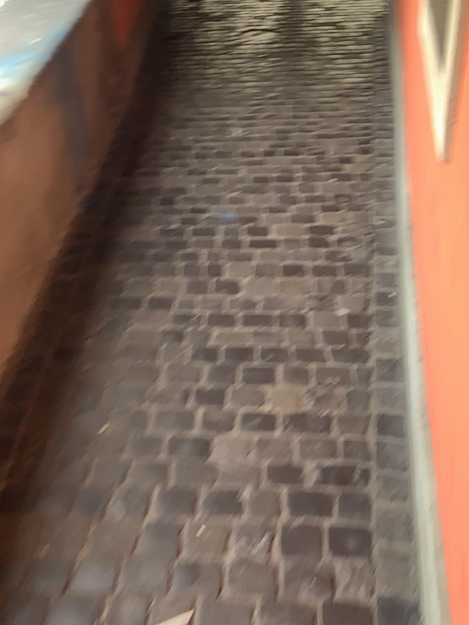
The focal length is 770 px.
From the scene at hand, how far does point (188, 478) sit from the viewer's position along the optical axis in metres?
1.88

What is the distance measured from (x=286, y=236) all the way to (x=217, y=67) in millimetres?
2105

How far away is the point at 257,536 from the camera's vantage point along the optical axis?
5.69ft

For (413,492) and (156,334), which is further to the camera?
(156,334)

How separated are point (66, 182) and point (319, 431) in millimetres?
1510

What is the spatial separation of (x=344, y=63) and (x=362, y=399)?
116 inches

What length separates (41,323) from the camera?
8.07ft

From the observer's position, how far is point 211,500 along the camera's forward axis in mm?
1825

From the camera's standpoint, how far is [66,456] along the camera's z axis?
195cm

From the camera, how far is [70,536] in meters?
1.74

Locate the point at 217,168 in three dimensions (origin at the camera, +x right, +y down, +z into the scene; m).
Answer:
(-0.07, -0.64, 3.35)

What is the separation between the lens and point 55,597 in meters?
1.62

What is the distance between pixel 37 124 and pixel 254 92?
183cm

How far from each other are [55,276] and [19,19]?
1.27m

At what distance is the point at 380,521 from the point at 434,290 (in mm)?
558

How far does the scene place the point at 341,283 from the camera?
2.55m

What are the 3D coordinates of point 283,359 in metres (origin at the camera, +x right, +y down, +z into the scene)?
(0.14, 0.14, 2.24)

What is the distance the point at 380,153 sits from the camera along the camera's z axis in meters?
3.37

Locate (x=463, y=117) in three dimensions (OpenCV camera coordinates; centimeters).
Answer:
(40, -34, 131)
